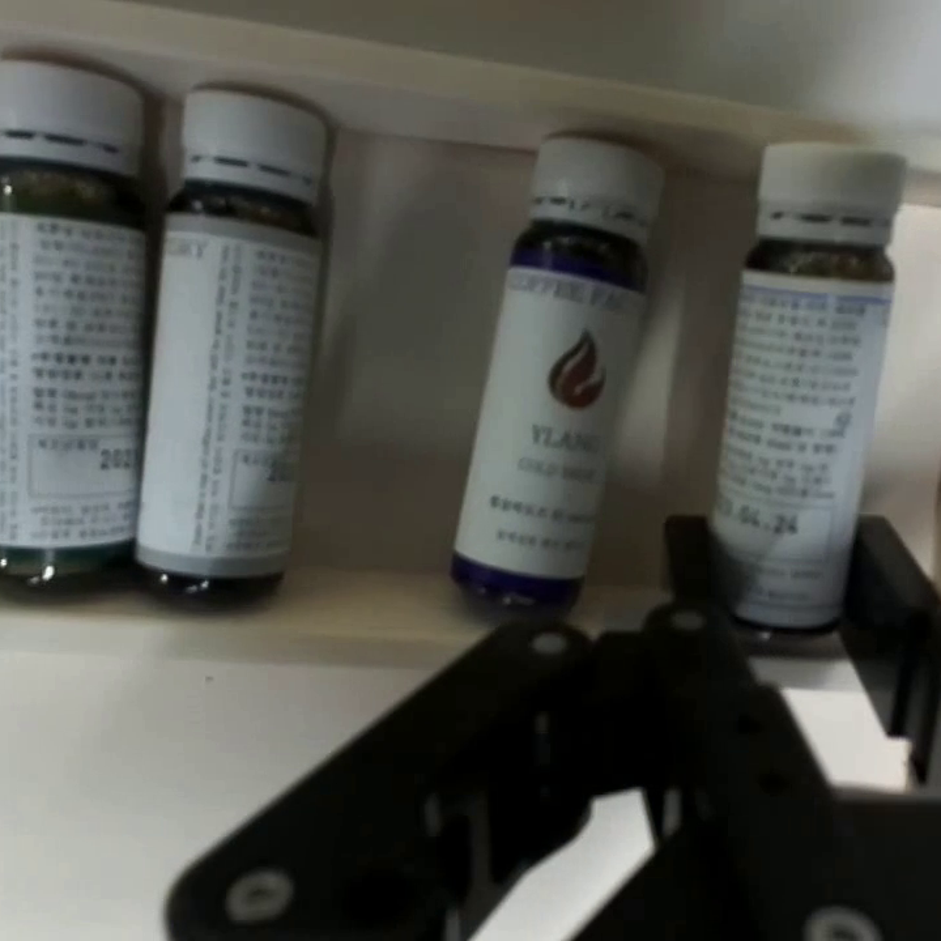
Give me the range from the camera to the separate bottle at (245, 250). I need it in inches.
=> 5.6 inches.
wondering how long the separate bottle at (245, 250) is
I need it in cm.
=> 7.8 centimetres.
